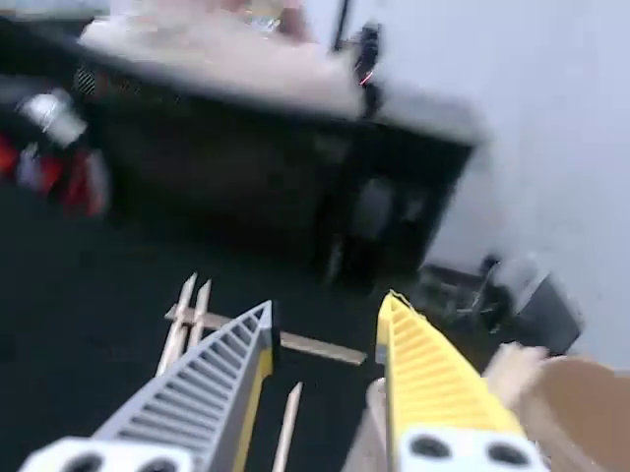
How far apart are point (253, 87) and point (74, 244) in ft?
0.992

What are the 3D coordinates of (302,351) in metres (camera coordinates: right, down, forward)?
(-0.001, 0.112, 0.415)

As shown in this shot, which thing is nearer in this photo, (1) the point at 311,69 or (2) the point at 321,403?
(2) the point at 321,403

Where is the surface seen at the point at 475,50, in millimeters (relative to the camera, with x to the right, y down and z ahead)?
(546, -572, 1431)

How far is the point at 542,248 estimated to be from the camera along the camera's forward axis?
1374 mm

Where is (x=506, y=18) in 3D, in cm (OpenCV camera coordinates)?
(61.4, -64.4, 136.4)

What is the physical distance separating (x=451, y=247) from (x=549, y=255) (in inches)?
15.38

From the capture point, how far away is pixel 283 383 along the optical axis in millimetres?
381

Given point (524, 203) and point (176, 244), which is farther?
point (524, 203)

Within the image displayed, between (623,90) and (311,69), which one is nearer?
(311,69)

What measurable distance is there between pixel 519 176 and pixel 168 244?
4.228 feet

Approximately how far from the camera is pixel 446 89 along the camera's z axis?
1511mm

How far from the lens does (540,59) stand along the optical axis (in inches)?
52.78

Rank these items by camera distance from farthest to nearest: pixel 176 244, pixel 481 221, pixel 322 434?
pixel 481 221 → pixel 176 244 → pixel 322 434

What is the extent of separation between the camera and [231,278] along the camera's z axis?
47.6 centimetres

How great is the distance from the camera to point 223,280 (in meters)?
0.470

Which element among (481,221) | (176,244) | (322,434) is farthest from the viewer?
(481,221)

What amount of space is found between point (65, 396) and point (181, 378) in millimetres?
294

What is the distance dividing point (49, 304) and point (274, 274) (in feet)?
0.708

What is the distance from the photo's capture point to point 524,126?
141.4cm

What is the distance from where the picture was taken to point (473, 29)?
1412mm

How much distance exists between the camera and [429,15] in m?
1.434

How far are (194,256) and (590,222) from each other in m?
1.121
